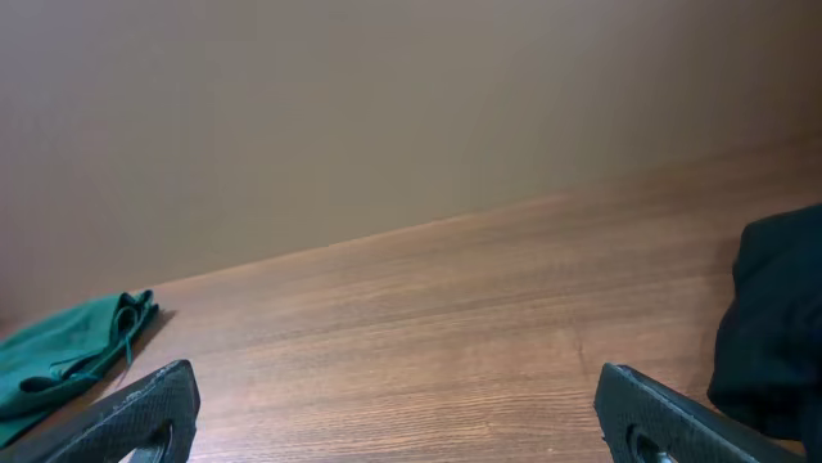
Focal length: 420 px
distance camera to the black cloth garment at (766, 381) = 0.228 meters
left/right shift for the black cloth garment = right: 0.198 meters
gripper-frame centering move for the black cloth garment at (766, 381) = right: 0.198 meters, then down: 0.099 meters
